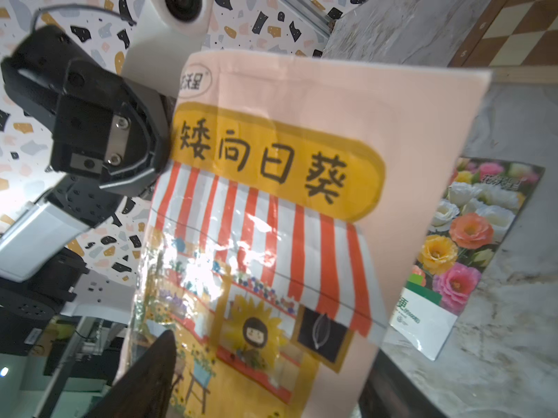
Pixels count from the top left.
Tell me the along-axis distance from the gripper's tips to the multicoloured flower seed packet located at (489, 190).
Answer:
roughly 13.2 centimeters
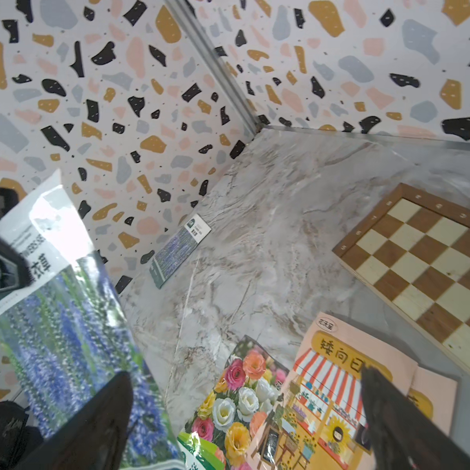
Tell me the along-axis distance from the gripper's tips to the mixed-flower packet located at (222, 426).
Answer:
roughly 12.7 centimeters
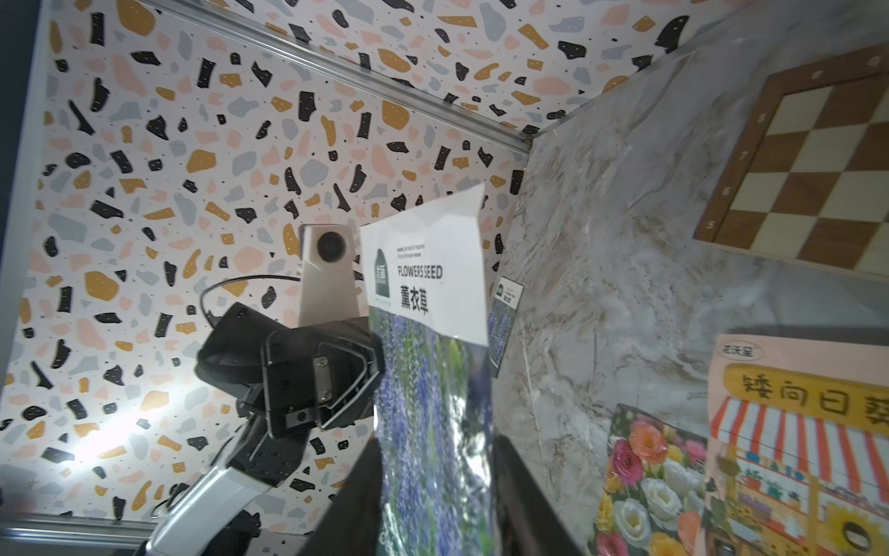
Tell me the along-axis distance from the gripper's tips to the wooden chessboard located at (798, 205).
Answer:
roughly 13.3 centimeters
